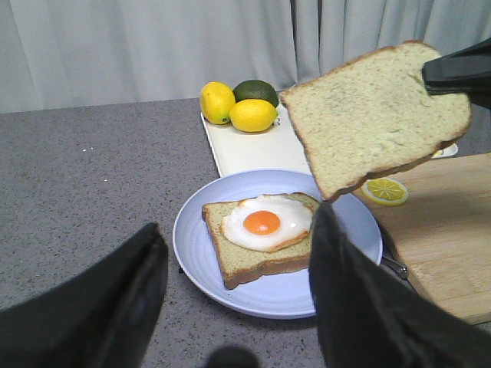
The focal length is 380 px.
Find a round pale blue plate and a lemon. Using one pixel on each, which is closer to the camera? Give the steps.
Round pale blue plate: at (278, 297), depth ~ 37.1 cm
Lemon: at (217, 99), depth ~ 65.0 cm
Comparison: 37.1 < 65.0
Closer to the camera: round pale blue plate
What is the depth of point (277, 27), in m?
0.758
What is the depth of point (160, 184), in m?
0.533
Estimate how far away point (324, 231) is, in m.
0.111
